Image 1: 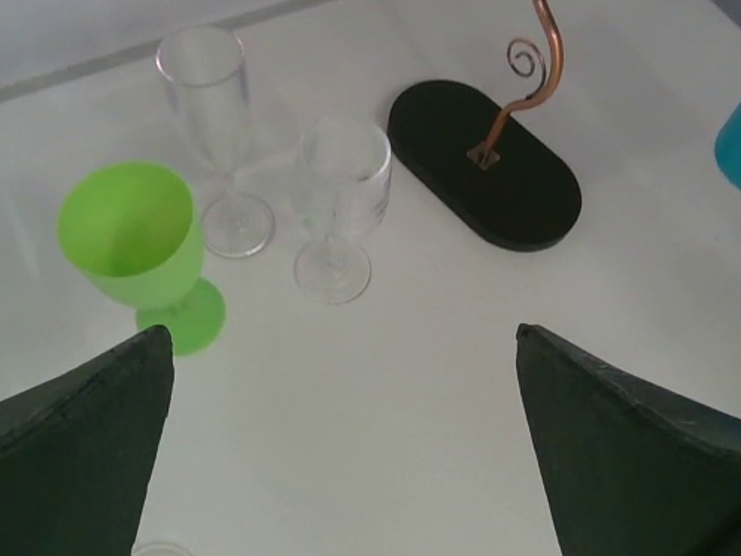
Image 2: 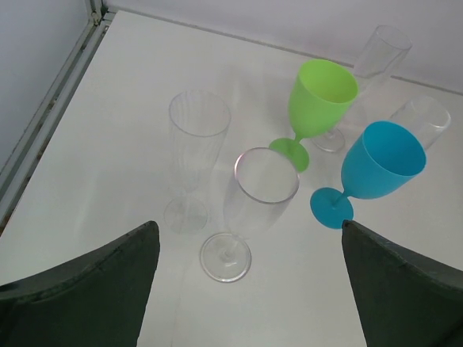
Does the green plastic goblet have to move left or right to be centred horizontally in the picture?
left
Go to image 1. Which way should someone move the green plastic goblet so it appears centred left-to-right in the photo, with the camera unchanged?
right
